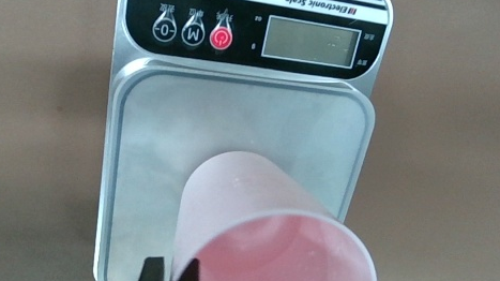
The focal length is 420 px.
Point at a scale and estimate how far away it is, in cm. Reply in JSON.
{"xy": [240, 55], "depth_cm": 21.1}
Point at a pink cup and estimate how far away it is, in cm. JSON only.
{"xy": [275, 255], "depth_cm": 21.2}
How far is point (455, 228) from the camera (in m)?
0.316
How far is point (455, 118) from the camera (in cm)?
27.8
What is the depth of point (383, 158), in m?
0.279
